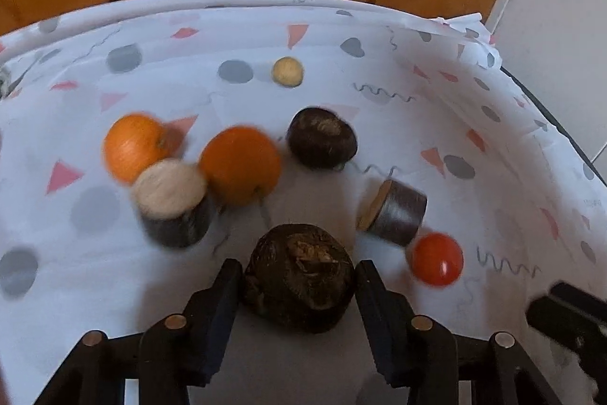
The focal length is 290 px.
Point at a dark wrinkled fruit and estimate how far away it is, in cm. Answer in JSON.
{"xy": [298, 281], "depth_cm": 10.2}
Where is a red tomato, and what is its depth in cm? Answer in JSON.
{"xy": [437, 255], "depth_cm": 13.1}
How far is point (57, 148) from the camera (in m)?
0.14
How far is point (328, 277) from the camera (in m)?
0.10
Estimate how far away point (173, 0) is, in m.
0.28
